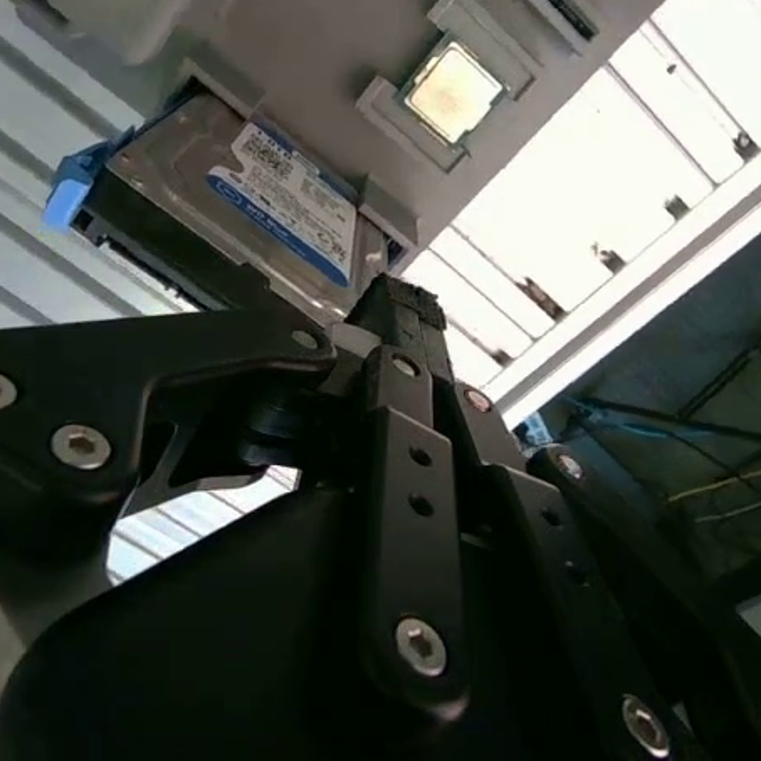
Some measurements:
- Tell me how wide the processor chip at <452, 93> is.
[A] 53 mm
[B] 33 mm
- [B]
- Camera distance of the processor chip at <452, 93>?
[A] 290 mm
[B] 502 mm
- [A]
